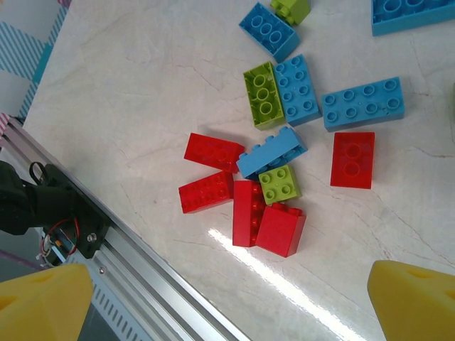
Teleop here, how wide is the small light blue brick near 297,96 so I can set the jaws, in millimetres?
My estimate is 31 millimetres.
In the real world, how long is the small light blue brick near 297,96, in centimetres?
I'd put the small light blue brick near 297,96 at 6.6 centimetres.
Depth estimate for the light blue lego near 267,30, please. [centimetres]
The camera is 30.0 centimetres from the light blue lego near 267,30.
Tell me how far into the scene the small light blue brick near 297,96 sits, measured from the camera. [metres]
Around 0.271 metres.
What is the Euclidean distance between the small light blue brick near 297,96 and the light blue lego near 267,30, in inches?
Somewhere around 3.5 inches.
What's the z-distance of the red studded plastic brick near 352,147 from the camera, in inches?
Close to 9.4 inches.
